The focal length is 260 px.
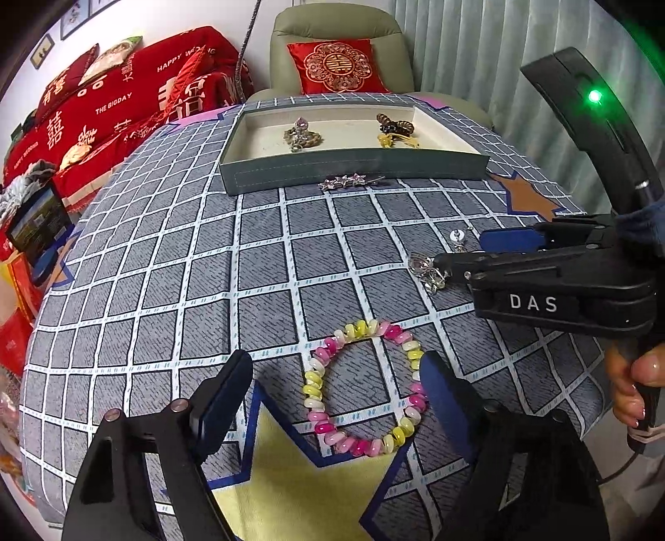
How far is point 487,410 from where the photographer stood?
0.215ft

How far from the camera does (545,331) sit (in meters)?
0.140

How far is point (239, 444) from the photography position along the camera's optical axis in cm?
10.3

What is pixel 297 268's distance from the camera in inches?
6.72

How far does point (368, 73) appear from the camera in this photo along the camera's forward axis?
35.00 inches

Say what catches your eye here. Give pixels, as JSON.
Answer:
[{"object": "armchair", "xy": [336, 25]}]

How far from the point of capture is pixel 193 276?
0.165m

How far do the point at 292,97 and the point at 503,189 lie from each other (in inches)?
20.77

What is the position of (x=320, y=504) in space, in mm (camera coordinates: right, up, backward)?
(-7, -102, -87)

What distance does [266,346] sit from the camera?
0.448 ft

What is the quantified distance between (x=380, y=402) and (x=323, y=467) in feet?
0.143

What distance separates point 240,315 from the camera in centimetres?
14.8

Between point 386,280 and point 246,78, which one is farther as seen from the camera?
point 246,78

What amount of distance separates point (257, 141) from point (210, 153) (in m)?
0.069

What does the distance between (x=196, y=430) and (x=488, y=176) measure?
37.2cm

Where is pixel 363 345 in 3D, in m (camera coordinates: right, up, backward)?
(0.015, -0.033, -0.138)

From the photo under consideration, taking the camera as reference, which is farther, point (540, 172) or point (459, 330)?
point (540, 172)

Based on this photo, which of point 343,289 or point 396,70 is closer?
point 343,289
